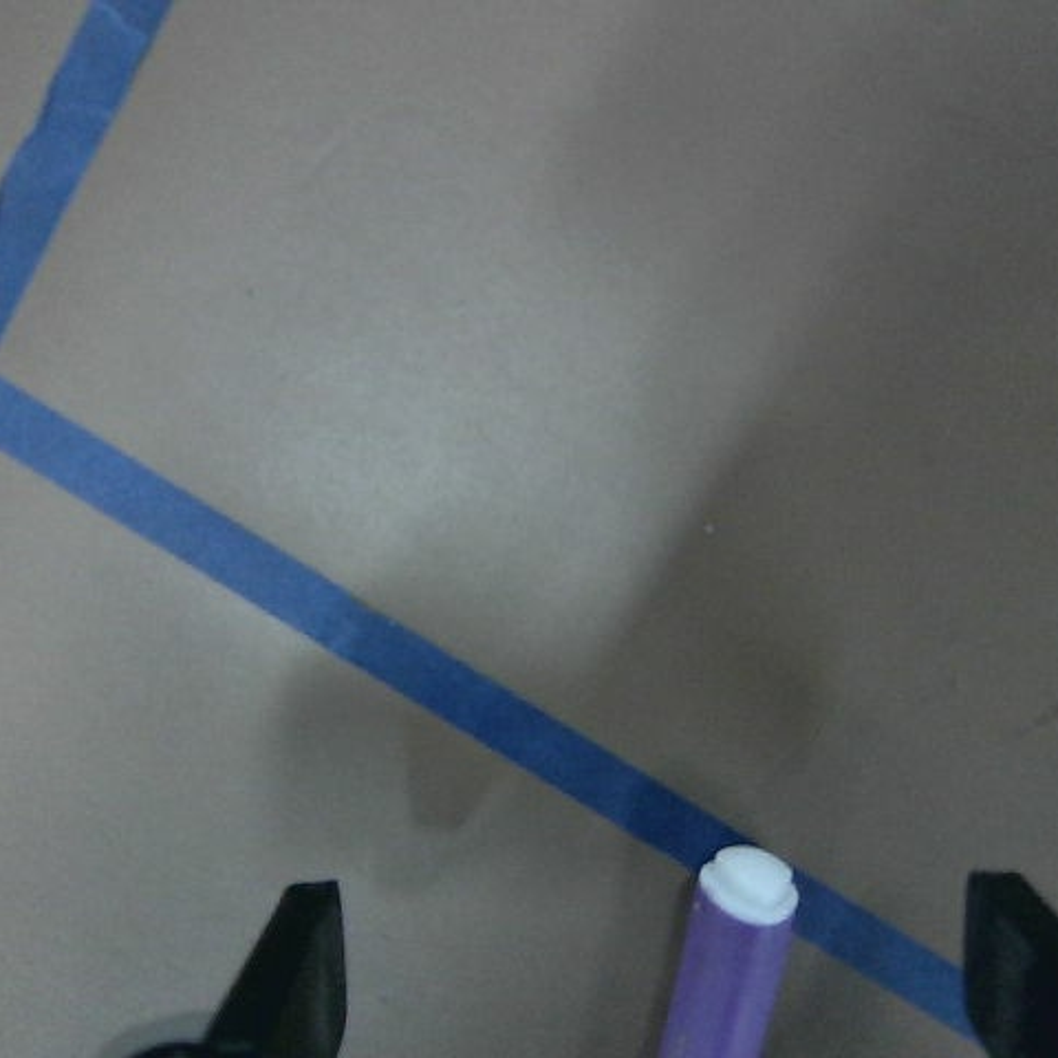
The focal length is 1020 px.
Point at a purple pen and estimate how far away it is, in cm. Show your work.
Pixel: (746, 898)
Edges: (684, 947), (783, 969)
Size in pixels = sqrt((783 - 684)^2 + (969 - 947)^2) = 101 px
Real size ≈ 1.5 cm
Depth = focal length * real size / size in pixels = 1020 * 1.5 / 101 = 15.1 cm
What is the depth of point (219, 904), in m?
0.172
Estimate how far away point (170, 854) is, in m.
0.171
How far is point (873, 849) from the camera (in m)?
0.165
